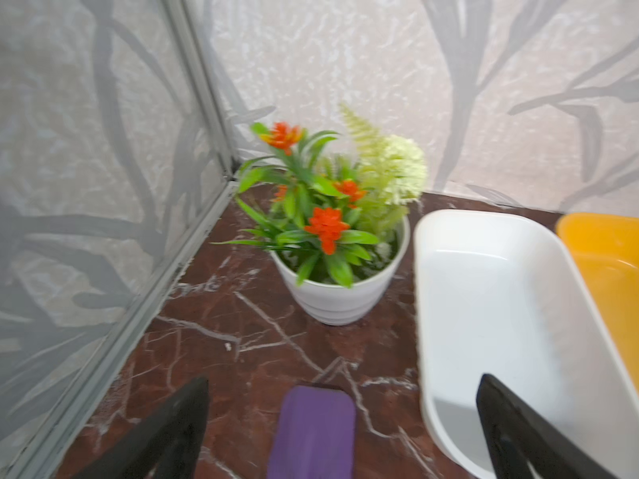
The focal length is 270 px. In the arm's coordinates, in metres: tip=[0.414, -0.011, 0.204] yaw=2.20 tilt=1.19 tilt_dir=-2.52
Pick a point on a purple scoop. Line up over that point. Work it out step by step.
Purple scoop: at (313, 431)
Spot straight below the gripper: (334, 451)
Gap right in the image ≈ -0.019 m
Gap up in the image ≈ 0.014 m
Image right, in the arm's axes = (cos(yaw), sin(yaw)) = (cos(2.20), sin(2.20)) = (-0.589, 0.808)
Image up, in the arm's axes = (-sin(yaw), cos(yaw)) = (-0.808, -0.589)
Move = gap right × image right + gap up × image up = -0.019 × (-0.589, 0.808) + 0.014 × (-0.808, -0.589) = (0.000, -0.024) m
Goal = tip + move = (0.414, -0.011) + (0.000, -0.024) = (0.414, -0.035) m
Length of the move = √(0.000² + (-0.024)²) = 0.024 m
Lined up before moving (within 0.02 m)? 0.024 ≥ 0.02, so no
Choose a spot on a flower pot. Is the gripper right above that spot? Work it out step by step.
Flower pot: at (340, 298)
Spot straight below the gripper: (334, 451)
Gap right in the image ≈ 0.003 m
Gap up in the image ≈ 0.089 m
Image right, in the arm's axes = (cos(yaw), sin(yaw)) = (cos(2.20), sin(2.20)) = (-0.589, 0.808)
Image up, in the arm's axes = (-sin(yaw), cos(yaw)) = (-0.808, -0.589)
Move = gap right × image right + gap up × image up = 0.003 × (-0.589, 0.808) + 0.089 × (-0.808, -0.589) = (-0.074, -0.050) m
Goal = tip + move = (0.414, -0.011) + (-0.074, -0.050) = (0.340, -0.061) m
Length of the move = √((-0.074)² + (-0.050)²) = 0.089 m
Lined up (within 0.02 m)? 0.089 ≥ 0.02, so no
